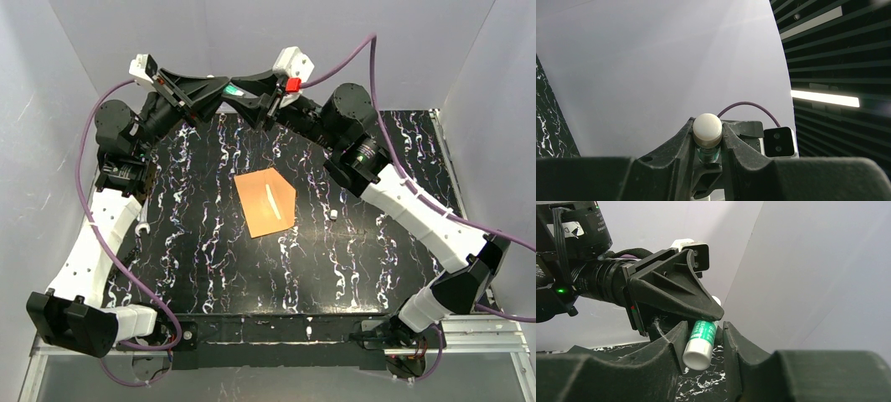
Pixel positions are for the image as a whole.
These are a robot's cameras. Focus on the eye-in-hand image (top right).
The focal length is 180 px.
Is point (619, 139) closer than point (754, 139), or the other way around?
point (754, 139)

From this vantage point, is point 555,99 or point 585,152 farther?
point 585,152

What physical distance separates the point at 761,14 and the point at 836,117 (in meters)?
2.129

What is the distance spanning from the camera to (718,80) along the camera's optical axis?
78.0 cm

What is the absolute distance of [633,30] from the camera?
73.9 cm

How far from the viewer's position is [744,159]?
7.2cm

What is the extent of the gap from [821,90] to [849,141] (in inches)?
27.82

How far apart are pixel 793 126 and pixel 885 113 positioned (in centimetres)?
148.1

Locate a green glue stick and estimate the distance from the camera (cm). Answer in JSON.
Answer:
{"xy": [707, 127], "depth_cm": 10.9}

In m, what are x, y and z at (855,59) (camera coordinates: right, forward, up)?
(1.460, 1.797, 0.424)

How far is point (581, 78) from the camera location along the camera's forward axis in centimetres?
73.7

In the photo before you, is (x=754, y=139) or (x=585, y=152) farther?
(x=585, y=152)

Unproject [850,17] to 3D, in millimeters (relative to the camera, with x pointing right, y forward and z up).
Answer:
(1314, 1670, 794)

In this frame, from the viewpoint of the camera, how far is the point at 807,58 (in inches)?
93.38

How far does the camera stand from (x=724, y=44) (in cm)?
76.7

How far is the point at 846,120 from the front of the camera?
6.903 feet

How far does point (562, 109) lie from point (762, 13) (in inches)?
36.15

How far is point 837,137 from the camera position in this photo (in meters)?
2.350
